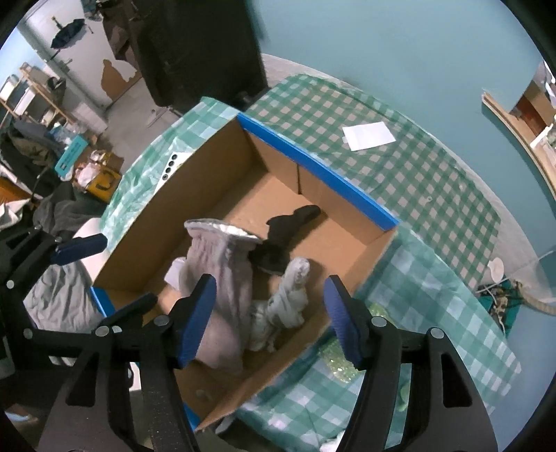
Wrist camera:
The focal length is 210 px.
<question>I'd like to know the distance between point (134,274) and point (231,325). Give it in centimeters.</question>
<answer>17.0 cm</answer>
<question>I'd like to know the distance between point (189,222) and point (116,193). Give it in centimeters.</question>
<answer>27.1 cm</answer>
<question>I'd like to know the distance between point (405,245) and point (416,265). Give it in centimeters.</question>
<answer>3.5 cm</answer>
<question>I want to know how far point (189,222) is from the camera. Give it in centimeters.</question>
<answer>23.4 cm</answer>
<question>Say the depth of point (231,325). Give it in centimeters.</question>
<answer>23.9 cm</answer>
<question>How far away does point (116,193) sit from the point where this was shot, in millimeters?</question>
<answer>363 mm</answer>
